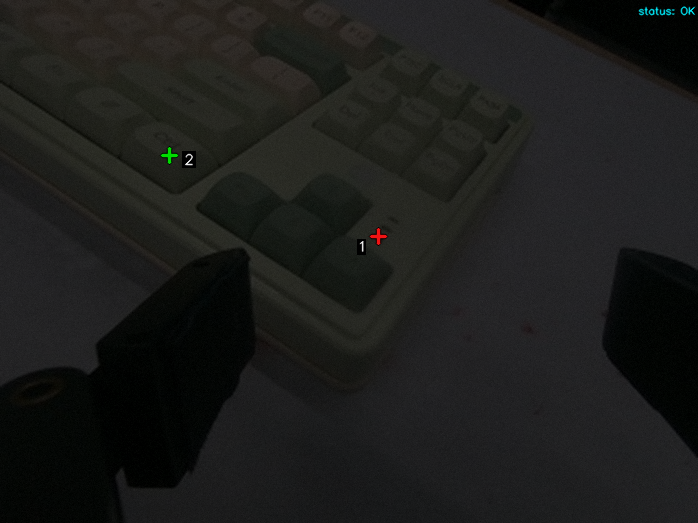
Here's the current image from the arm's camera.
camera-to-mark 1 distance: 15 centimetres
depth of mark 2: 14 centimetres
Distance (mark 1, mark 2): 7 centimetres
